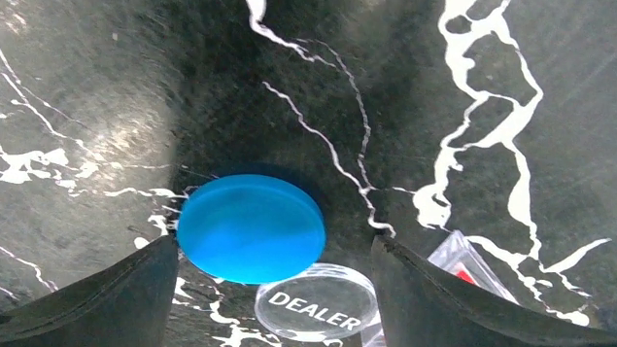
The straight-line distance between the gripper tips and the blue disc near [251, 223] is 1.5 centimetres.
